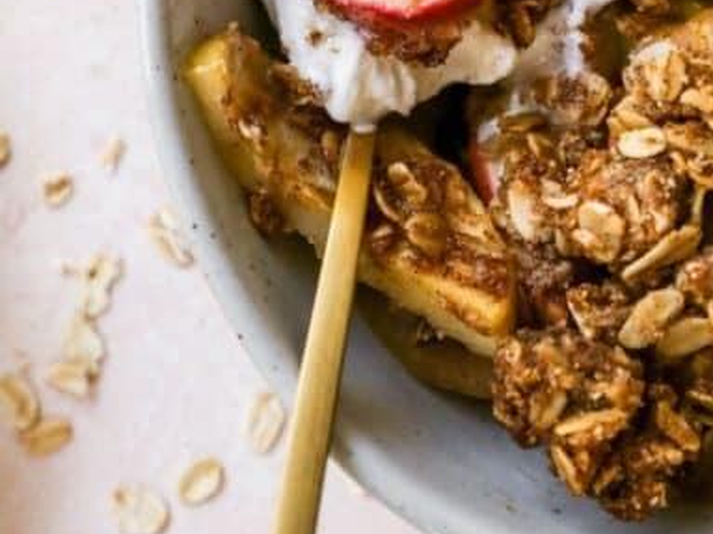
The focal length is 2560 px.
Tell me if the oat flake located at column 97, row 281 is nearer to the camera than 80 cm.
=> yep
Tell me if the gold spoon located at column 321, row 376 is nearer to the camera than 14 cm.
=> nope
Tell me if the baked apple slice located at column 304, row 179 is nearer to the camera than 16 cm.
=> nope
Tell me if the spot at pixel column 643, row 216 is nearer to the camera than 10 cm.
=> nope
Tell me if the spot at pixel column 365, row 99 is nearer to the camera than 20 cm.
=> nope
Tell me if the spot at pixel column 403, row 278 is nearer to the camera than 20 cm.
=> nope
